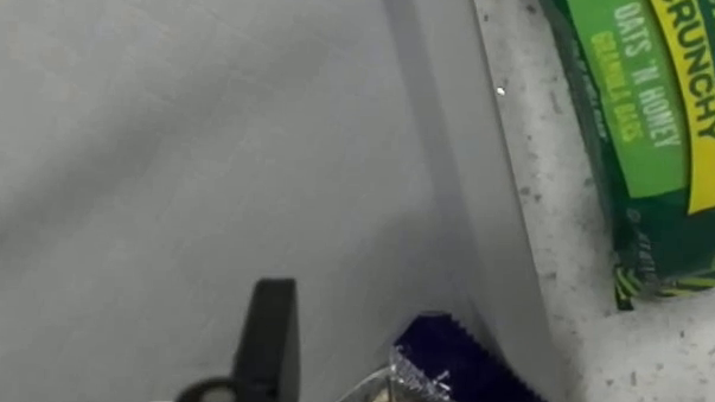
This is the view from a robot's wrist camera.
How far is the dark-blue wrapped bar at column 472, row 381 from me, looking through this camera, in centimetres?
21.7 centimetres

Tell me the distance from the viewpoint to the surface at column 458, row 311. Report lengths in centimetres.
22.8 centimetres

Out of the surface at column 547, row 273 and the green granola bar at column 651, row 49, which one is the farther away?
The surface at column 547, row 273

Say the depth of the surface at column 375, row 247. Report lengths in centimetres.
22.3 centimetres

